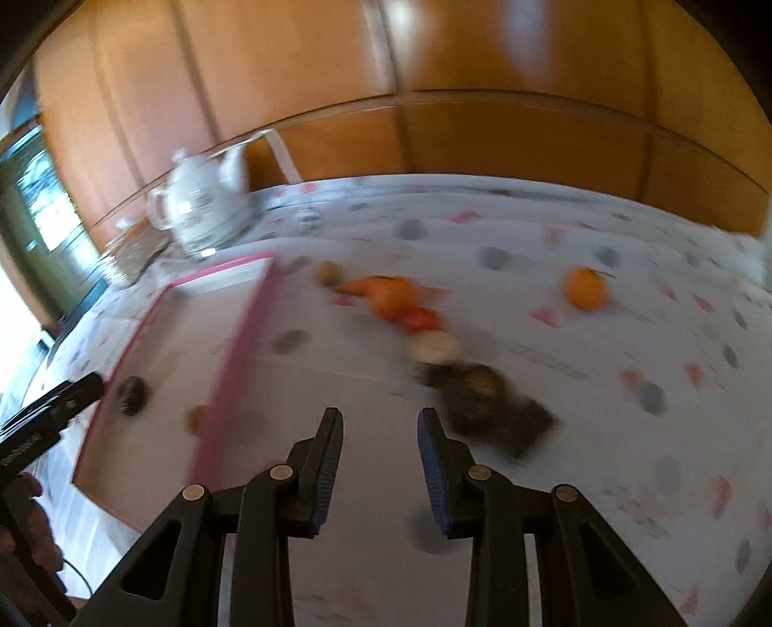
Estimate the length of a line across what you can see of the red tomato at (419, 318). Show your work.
Physical size ≈ 3.1 cm
Edges: (399, 322), (440, 316)
Apparent size = sqrt((440 - 399)^2 + (322 - 316)^2) = 41 px
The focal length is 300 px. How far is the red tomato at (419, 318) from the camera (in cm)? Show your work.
Depth = focal length * physical size / apparent size = 300 * 3.1 / 41 = 22.7 cm
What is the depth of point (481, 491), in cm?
7.0
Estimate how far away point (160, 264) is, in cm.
46.8
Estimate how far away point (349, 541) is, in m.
0.137
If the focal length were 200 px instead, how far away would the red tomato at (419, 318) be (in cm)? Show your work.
Depth = focal length * physical size / apparent size = 200 * 3.1 / 41 = 15.1 cm
